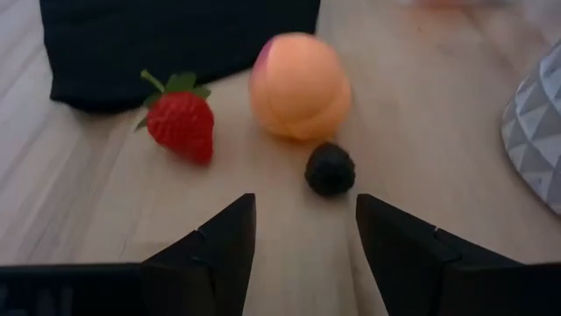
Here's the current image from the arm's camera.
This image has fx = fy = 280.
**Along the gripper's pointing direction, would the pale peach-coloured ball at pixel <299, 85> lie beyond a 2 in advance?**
Nope

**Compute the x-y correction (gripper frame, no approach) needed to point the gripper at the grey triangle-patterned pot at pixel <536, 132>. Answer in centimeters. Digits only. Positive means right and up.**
10.6, 2.4

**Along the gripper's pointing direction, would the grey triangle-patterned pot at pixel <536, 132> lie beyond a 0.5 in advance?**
Yep

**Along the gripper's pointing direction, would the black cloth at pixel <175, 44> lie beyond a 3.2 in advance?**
Yep

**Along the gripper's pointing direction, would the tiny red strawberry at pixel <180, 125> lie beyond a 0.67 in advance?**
Yep

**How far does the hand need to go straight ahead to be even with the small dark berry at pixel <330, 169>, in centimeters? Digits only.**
1.9

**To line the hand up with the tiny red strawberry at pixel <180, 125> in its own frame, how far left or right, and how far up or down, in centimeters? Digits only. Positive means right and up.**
-5.7, 2.6

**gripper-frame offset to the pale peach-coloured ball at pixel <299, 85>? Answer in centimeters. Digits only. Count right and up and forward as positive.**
-0.3, 4.4, 3.1

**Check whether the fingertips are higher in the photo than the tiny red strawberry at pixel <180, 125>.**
Nope

